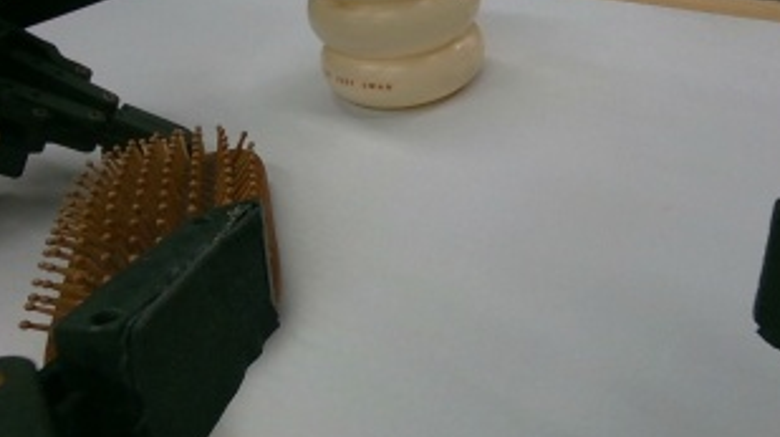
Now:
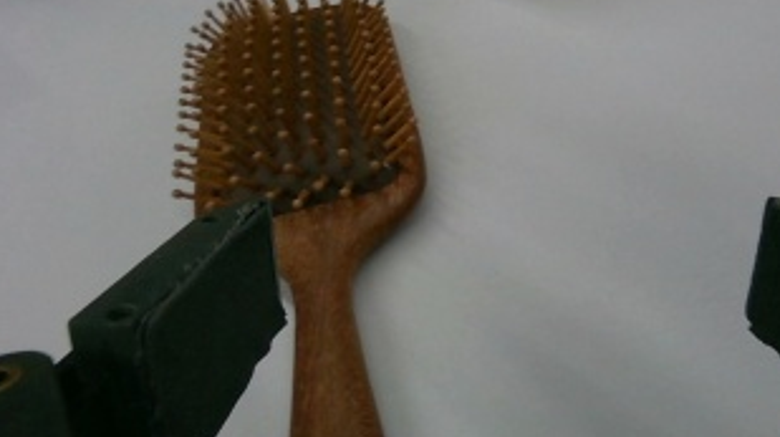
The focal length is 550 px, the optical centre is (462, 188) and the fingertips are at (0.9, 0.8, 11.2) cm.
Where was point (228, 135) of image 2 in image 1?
[83, 263]
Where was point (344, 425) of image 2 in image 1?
out of view
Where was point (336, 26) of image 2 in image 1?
[203, 165]
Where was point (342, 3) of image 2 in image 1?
[216, 148]
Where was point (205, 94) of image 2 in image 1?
[69, 232]
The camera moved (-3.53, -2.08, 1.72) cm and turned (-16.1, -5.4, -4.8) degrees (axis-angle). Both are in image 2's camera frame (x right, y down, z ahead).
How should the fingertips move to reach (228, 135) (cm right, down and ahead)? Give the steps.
Match in image 1: (83, 263)
Lens distortion: small
With the camera's turn undone = (83, 263) rotated by (16.1, 5.4, 4.8) degrees = (154, 79)
Shift in x = 154 - 228 = -74 px
Pixels from centre = 154 - 462 = -308 px
Depth = (focal length · move right - pixels from centre · move ahead) / shift = (550 · (-3.53) - (-308) · 1.72) / (-74) = (-1941.5 - (-529.76)) / (-74) = -1411.74 / (-74) = 19.1 cm
Right of the camera = (x - centre x) · depth / focal length = (228 - 462) · 19.1 / 550 = -8.1 cm
Down from the camera = (y - centre y) · depth / focal length = (135 - 188) · 19.1 / 550 = -1.8 cm
From the fingertips = (right, down, depth) - fingertips = (-8.1, -1.8, 19.1) - (0.9, 0.8, 11.2) = (-9.0, -2.6, 7.9) cm
Would closing now pinch that exact spot? no
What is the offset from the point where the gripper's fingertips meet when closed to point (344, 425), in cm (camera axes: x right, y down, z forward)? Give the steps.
Match in image 1: out of view, so can't triangulate
Depth ≈ 14.1 cm
Right of the camera = (x - centre x) · depth / focal length = (344 - 462) · 14.1 / 550 = -3.0 cm
Down from the camera = (y - centre y) · depth / focal length = (425 - 188) · 14.1 / 550 = 6.1 cm
From the fingertips = (right, down, depth) - fingertips = (-3.0, 6.1, 14.1) - (0.9, 0.8, 11.2) = (-3.9, 5.3, 2.9) cm
Would closing now pinch that exact spot? no
